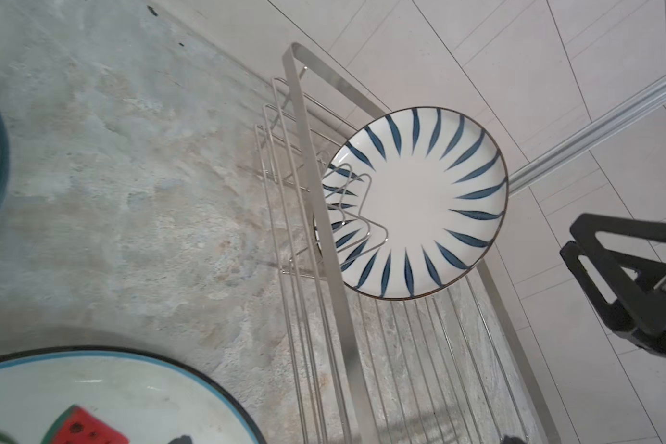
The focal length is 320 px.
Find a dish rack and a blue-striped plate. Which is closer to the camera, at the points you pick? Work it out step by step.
Dish rack: pixel (427, 360), depth ~ 45.0 cm
Blue-striped plate: pixel (420, 170), depth ~ 34.2 cm
Depths: 34.2 < 45.0
Closer: blue-striped plate
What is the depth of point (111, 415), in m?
0.17
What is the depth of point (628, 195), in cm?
66.4
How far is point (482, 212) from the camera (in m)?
0.30
